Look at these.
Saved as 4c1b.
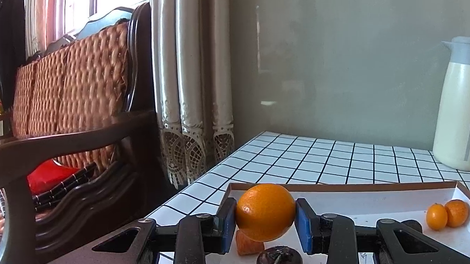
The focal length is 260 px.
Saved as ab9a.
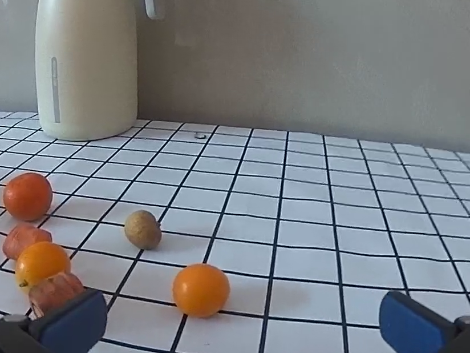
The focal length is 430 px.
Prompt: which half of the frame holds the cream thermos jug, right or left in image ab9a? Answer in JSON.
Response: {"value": "left"}

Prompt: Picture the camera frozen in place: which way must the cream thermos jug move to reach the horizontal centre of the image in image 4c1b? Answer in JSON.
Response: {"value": "left"}

